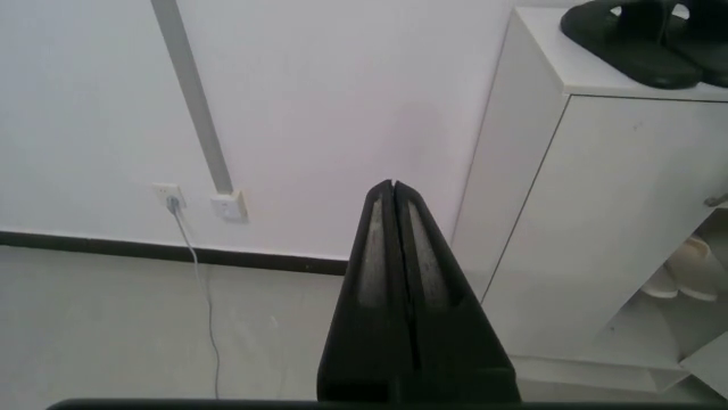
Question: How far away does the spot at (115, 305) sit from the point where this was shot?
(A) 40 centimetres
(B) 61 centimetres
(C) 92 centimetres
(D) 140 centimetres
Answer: (C) 92 centimetres

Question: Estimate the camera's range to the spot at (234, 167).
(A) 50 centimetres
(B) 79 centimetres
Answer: (B) 79 centimetres

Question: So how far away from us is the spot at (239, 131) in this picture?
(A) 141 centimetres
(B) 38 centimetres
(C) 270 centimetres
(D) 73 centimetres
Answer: (D) 73 centimetres

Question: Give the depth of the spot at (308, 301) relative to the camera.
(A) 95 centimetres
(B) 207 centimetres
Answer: (A) 95 centimetres

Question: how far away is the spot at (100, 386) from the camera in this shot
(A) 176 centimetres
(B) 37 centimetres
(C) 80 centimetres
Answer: (C) 80 centimetres

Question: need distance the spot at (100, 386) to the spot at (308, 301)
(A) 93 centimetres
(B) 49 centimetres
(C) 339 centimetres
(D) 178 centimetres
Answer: (B) 49 centimetres

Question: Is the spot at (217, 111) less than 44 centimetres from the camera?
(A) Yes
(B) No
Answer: (B) No

